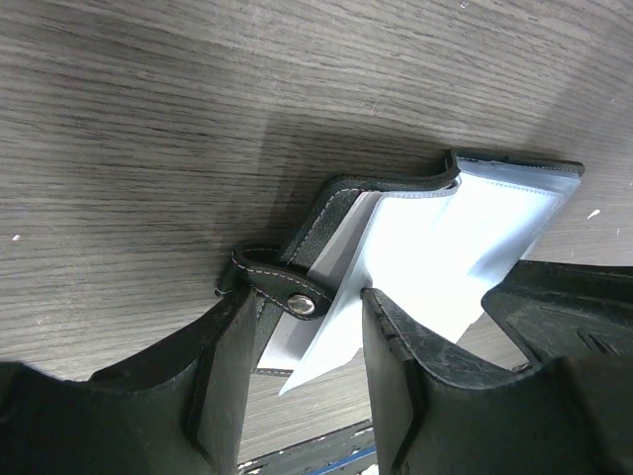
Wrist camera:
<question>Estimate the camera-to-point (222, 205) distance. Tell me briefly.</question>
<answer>Approximately 12 centimetres.</answer>
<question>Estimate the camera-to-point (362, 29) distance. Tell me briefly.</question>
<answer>Approximately 11 centimetres.</answer>
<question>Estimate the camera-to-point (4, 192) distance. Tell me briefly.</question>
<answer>Approximately 9 centimetres.</answer>
